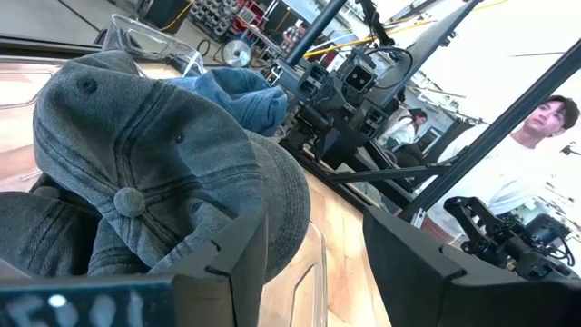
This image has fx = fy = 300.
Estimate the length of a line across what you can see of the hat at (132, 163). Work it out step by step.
Physical size: about 19.1 cm
Endpoints: (36, 160), (301, 170)
Size in the image = sqrt((301 - 36)^2 + (170 - 160)^2) = 265 px
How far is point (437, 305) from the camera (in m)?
0.064
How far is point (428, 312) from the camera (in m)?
0.067
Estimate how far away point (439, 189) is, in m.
0.732
